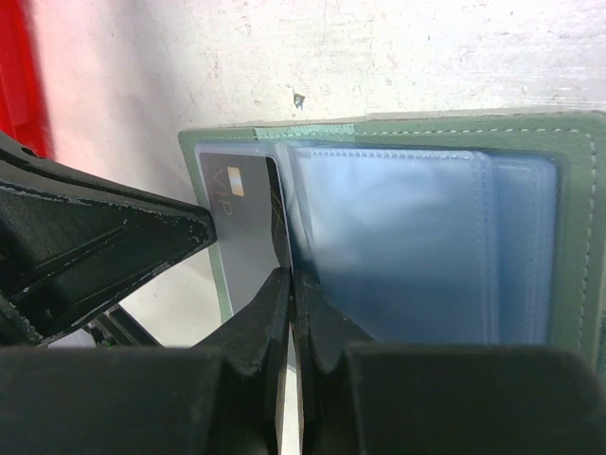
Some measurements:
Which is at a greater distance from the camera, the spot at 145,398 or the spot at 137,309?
The spot at 137,309 is further away.
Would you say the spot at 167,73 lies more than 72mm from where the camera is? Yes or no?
Yes
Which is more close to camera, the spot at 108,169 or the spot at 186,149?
The spot at 186,149, by the look of it.
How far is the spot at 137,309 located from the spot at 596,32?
They're about 369mm apart.
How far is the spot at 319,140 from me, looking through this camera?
Looks like 125mm.
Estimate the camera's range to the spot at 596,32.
Looks like 71mm.
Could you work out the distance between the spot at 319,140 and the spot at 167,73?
Close to 90mm.
